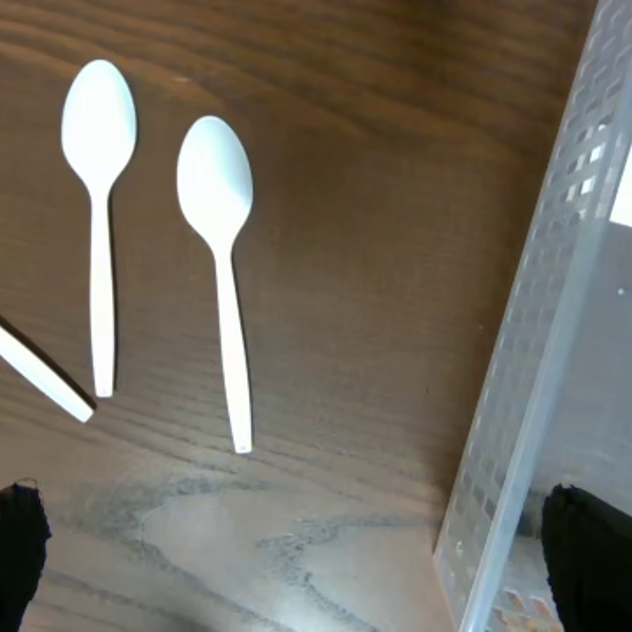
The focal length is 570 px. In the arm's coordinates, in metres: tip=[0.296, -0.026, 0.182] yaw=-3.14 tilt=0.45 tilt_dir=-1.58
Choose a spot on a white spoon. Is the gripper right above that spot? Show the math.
White spoon: pixel (97, 125)
Going straight down, the gripper lands at: (284, 381)
Offset right in the image ≈ -0.094 m
Offset up in the image ≈ 0.126 m
Image right, in the arm's axes = (cos(yaw), sin(yaw)) = (cos(-3.14), sin(-3.14)) = (-1.000, -0.002)
Image up, in the arm's axes = (-sin(yaw), cos(yaw)) = (0.002, -1.000)
Move = offset right · image right + offset up · image up = -0.094 · (-1.000, -0.002) + 0.126 · (0.002, -1.000) = (0.094, -0.126) m
Target = tip + move = (0.296, -0.026) + (0.094, -0.126) = (0.390, -0.152) m
Distance to move = √(0.094² + (-0.126)²) = 0.157 m
Lined up (within 0.02 m)? 0.157 ≥ 0.02, so no
